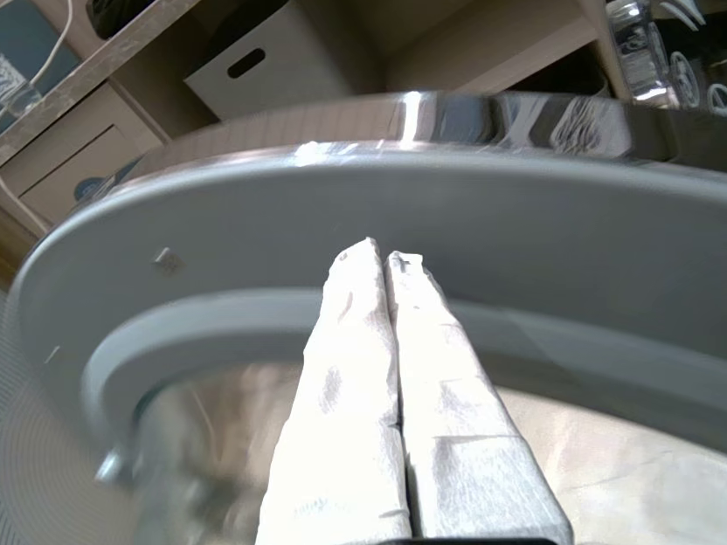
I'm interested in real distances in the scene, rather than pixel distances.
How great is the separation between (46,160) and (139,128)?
203 mm

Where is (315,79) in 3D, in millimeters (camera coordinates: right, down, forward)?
(-86, -328, 972)

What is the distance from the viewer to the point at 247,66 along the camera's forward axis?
967 mm

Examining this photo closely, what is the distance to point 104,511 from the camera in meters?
1.153

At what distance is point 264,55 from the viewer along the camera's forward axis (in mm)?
949

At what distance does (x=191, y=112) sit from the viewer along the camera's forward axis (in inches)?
42.90

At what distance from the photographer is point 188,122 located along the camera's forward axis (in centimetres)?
106.3

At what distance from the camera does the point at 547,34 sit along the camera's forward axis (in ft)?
3.051

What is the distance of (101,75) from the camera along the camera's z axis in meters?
0.939

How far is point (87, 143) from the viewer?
102.0 cm

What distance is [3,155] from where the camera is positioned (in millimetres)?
1017

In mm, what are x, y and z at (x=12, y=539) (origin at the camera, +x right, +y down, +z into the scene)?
(-648, 493, 977)

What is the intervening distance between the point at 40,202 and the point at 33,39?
422mm

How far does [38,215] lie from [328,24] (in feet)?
2.231

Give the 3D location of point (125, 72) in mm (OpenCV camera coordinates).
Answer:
(-420, -350, 976)
